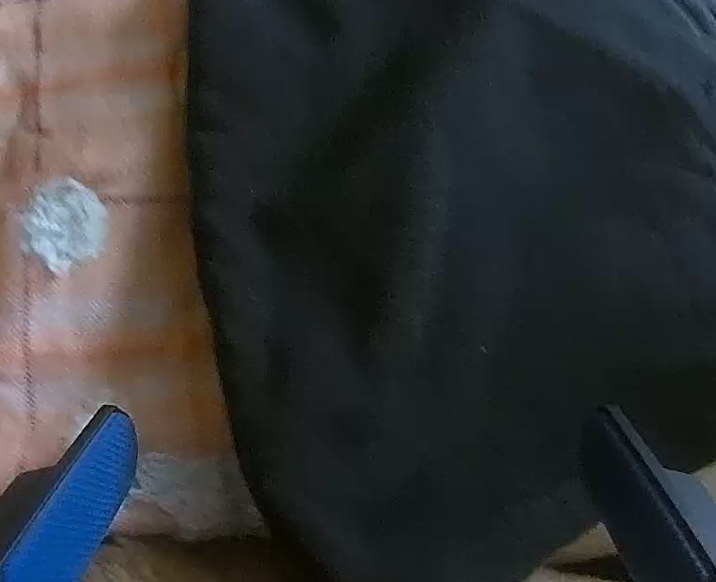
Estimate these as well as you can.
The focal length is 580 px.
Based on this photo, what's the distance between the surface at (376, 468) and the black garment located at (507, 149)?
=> 9.2 centimeters
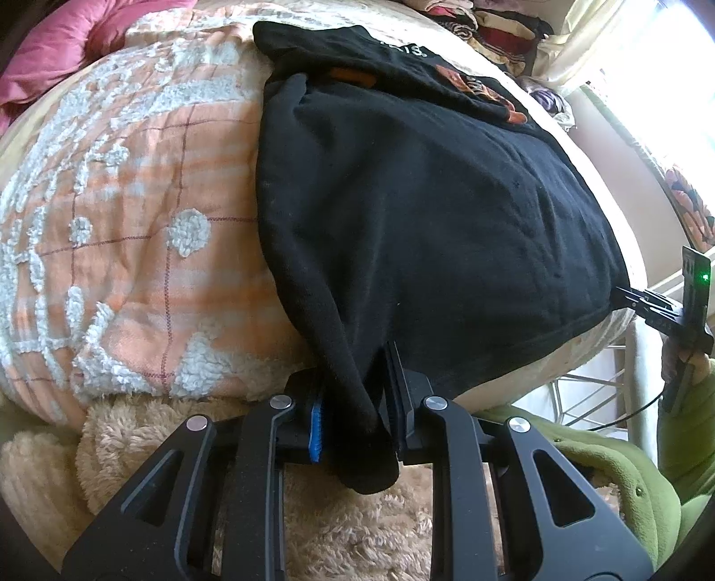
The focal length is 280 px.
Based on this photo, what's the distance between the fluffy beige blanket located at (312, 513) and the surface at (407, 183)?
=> 16.2 centimeters
